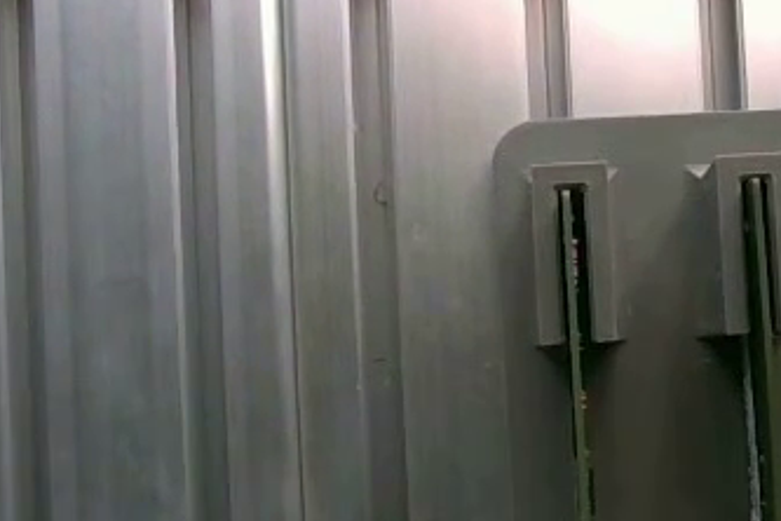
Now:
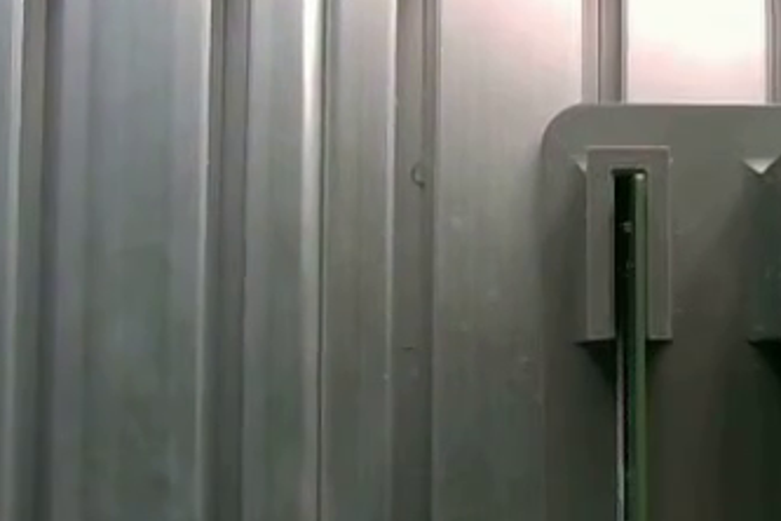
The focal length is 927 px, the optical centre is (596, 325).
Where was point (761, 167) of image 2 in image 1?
[699, 172]
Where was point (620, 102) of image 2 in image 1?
[565, 115]
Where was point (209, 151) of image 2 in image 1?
[181, 184]
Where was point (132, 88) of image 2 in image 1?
[104, 127]
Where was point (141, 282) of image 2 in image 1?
[124, 311]
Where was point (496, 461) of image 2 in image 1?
[466, 461]
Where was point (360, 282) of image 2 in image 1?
[329, 300]
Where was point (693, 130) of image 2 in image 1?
[635, 140]
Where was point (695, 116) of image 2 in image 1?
[636, 127]
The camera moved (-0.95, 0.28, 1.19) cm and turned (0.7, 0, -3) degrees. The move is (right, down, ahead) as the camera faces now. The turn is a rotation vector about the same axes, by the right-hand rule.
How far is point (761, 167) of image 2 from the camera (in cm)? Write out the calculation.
In image 1: (699, 172)
Lens distortion: small
Without the rotation = (699, 172) rotated by (-0.7, 0, 3) degrees = (706, 189)
Parallax in x = 706 - 761 = -55 px
Pixels from centre = 706 - 596 = 110 px
Depth = (focal length * move right - pixels from centre * move ahead) / parallax = (927 * (-0.95) - 110 * 1.19) / (-55) = (-880.65 - 130.9) / (-55) = -1011.55 / (-55) = 18.4 cm
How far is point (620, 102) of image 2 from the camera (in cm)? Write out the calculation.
In image 1: (565, 115)
Lens distortion: small
Without the rotation = (565, 115) rotated by (-0.7, 0, 3) degrees = (576, 126)
Parallax in x = 576 - 620 = -44 px
Pixels from centre = 576 - 596 = -20 px
Depth = (focal length * move right - pixels from centre * move ahead) / parallax = (927 * (-0.95) - (-20) * 1.19) / (-44) = (-880.65 - (-23.8)) / (-44) = -856.85 / (-44) = 19.5 cm
